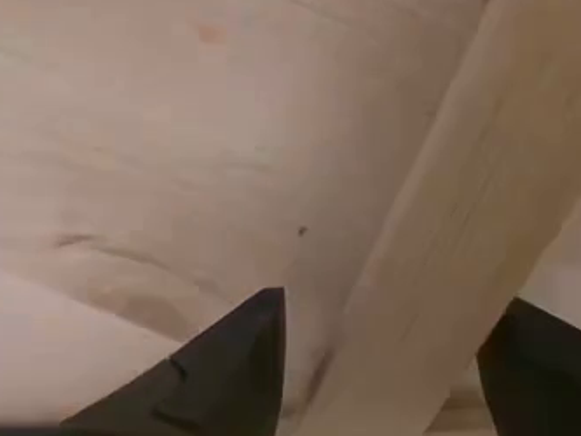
pixel <539, 405> depth estimate - 7.7 centimeters.
depth of pixel <287, 128> - 10.9 centimeters.
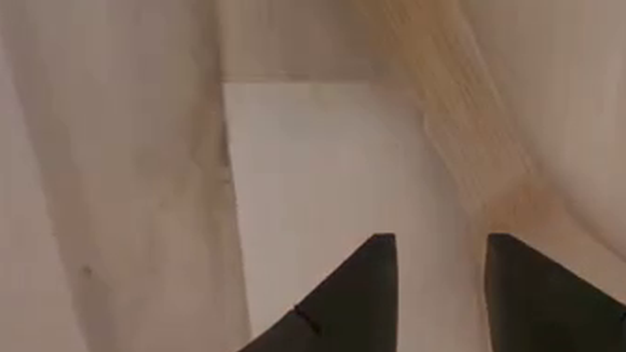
pixel <366, 75> depth estimate - 13.7 centimeters.
depth of pixel <66, 287> - 17.1 centimeters.
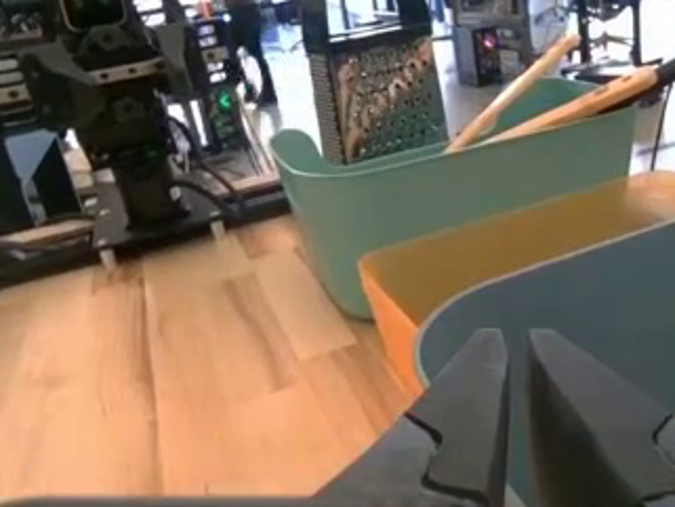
pixel <95, 160> depth estimate - 69.9 centimeters.
depth of pixel <627, 455> - 6.3 centimeters.
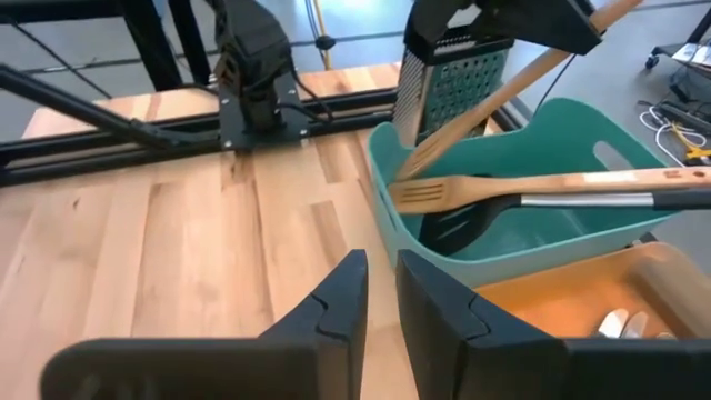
pixel <550, 257> depth estimate - 30.1 centimeters.
depth of pixel <556, 311> - 37.0 centimeters.
